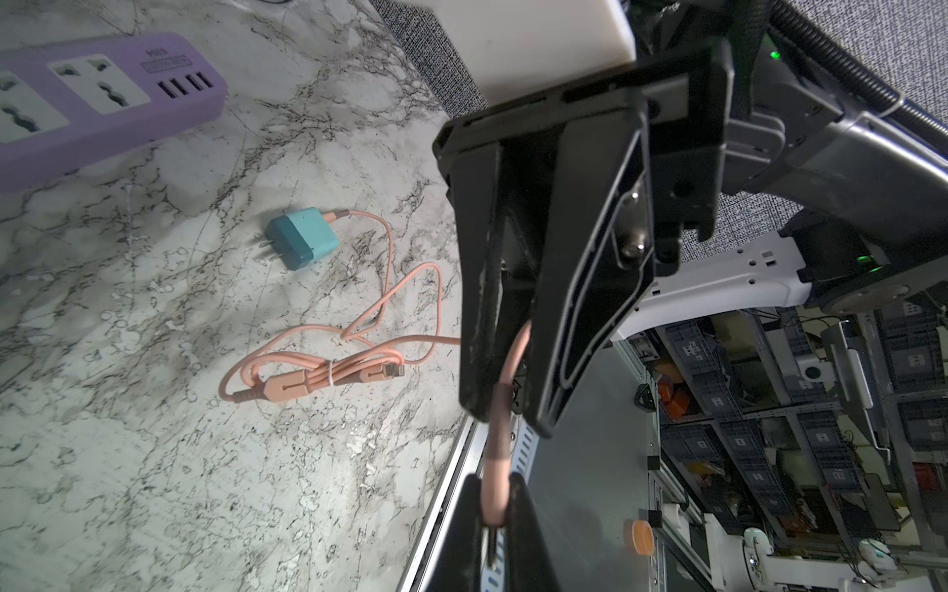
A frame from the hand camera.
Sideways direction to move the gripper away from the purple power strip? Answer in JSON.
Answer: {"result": "right"}
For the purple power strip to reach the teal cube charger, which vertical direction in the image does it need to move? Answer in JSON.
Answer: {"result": "down"}
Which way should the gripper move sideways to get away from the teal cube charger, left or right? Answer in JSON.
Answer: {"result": "right"}
